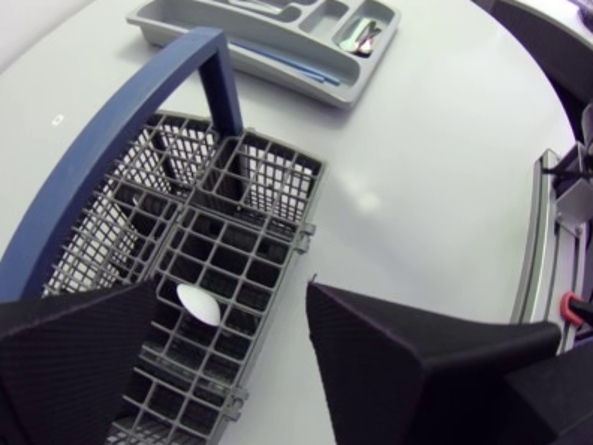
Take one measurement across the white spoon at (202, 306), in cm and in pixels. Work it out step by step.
Actual span ≈ 2.4 cm
Opposite edges: (176, 293), (221, 315)
Apparent span = √((221 − 176)² + (315 − 293)²) = 50 px
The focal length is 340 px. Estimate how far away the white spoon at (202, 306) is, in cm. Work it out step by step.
Depth = focal length × actual span ÷ apparent span = 340 × 2.4 ÷ 50 = 16.3 cm
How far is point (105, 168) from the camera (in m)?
0.106
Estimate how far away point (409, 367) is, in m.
0.044
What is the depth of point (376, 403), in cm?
5.3
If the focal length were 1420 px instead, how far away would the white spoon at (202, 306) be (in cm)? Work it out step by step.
Depth = focal length × actual span ÷ apparent span = 1420 × 2.4 ÷ 50 = 68.2 cm
